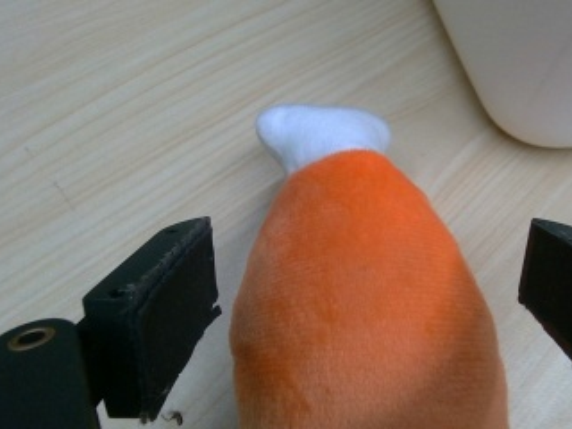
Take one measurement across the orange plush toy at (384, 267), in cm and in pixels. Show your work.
Physical span ~ 6.2 cm
Edge pixels: (247, 267), (467, 267)
Span in the image = 467 - 247 = 220 px
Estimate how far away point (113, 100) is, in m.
0.187
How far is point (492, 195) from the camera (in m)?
0.171
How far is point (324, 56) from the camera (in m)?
0.206
